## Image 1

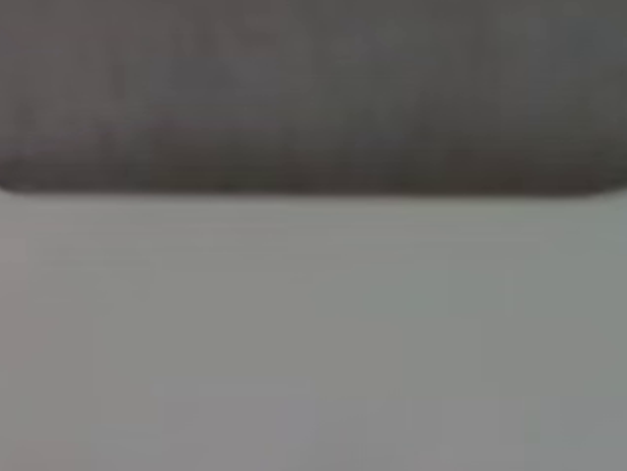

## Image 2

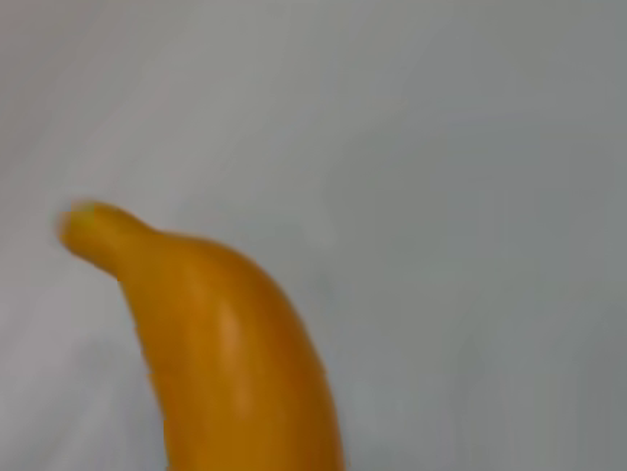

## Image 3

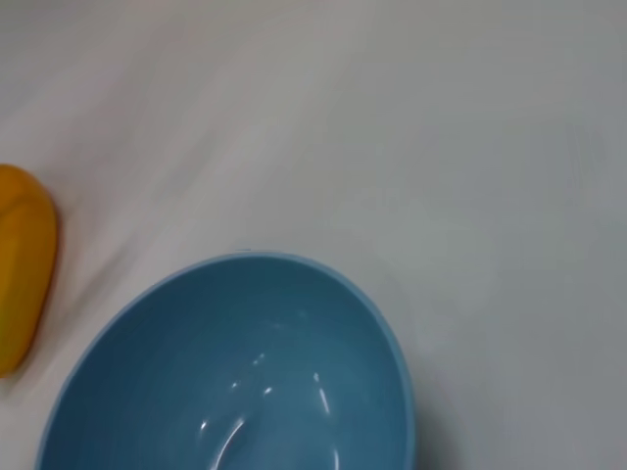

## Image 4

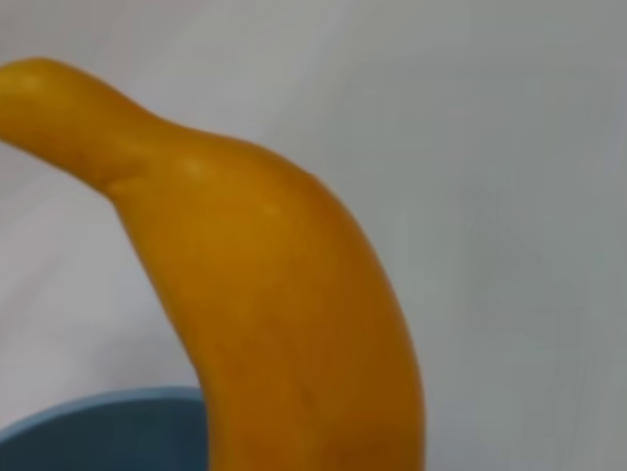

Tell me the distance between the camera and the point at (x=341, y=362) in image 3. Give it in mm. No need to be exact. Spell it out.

two hundred sixty-two millimetres

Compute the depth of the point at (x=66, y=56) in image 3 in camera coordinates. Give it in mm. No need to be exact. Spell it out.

five hundred seventy-two millimetres

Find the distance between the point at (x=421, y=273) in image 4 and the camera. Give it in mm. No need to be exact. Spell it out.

three hundred seven millimetres

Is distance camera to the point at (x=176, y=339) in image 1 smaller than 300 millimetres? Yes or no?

no

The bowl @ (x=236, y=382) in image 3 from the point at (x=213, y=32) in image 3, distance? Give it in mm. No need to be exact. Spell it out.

three hundred thirty-four millimetres

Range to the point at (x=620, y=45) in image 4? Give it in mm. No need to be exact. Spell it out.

three hundred fifty millimetres

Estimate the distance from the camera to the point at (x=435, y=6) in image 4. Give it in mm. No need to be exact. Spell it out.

three hundred eighty-five millimetres

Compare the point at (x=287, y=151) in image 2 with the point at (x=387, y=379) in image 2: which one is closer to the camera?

the point at (x=387, y=379) in image 2

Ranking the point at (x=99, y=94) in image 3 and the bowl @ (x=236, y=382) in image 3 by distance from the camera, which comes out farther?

the point at (x=99, y=94) in image 3

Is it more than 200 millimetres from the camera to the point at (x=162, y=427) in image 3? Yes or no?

yes

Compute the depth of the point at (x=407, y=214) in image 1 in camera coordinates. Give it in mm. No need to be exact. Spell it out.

five hundred fifty-three millimetres

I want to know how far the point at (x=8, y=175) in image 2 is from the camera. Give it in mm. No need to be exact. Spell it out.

four hundred seventeen millimetres

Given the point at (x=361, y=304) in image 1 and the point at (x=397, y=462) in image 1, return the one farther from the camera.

the point at (x=361, y=304) in image 1

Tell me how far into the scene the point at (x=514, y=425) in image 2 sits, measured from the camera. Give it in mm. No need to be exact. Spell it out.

two hundred seventy-eight millimetres

